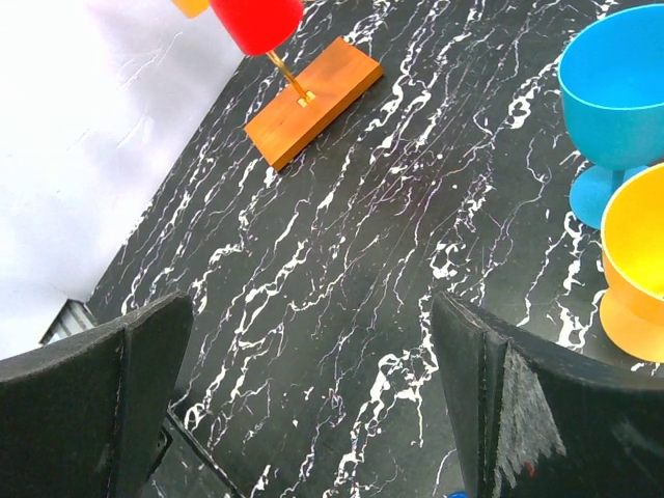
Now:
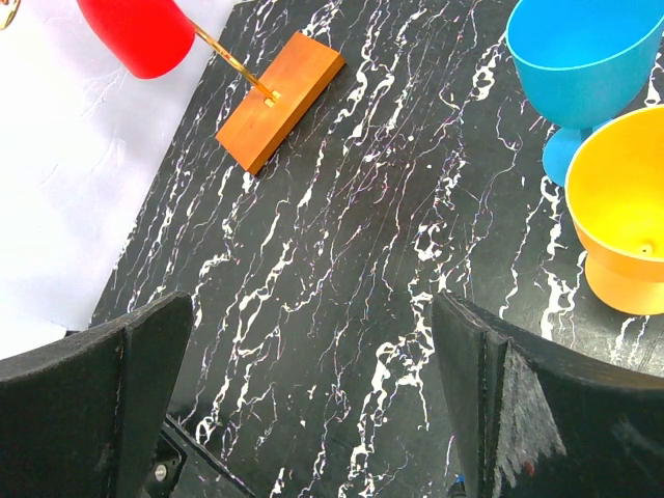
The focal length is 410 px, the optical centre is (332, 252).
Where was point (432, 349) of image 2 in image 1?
[435, 366]
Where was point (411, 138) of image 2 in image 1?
[440, 156]
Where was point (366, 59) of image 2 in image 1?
[405, 73]
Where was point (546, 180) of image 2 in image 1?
[570, 215]
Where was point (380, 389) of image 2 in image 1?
[378, 399]
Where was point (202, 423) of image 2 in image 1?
[193, 410]
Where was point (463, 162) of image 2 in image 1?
[489, 187]
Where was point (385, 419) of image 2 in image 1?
[379, 430]
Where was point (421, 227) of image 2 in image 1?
[439, 245]
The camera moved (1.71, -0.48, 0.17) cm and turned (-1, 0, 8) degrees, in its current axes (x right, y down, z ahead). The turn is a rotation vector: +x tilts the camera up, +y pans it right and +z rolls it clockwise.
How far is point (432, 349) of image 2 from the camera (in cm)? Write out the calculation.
In image 1: (435, 366)
Lens distortion: small
Without the rotation = (435, 366) rotated by (1, 0, -8) degrees = (449, 343)
Shift in x = 449 - 432 = 17 px
Pixels from centre = 449 - 332 = 117 px
Depth = (focal length · move right - pixels from centre · move ahead) / shift = (410 · 1.71 - 117 · 0.17) / 17 = (701.1 - 19.89) / 17 = 681.21 / 17 = 40.1 cm
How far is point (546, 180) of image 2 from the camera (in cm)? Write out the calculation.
In image 1: (570, 215)
Lens distortion: small
Without the rotation = (570, 215) rotated by (1, 0, -8) degrees = (563, 175)
Shift in x = 563 - 546 = 17 px
Pixels from centre = 563 - 332 = 231 px
Depth = (focal length · move right - pixels from centre · move ahead) / shift = (410 · 1.71 - 231 · 0.17) / 17 = (701.1 - 39.27) / 17 = 661.83 / 17 = 38.9 cm
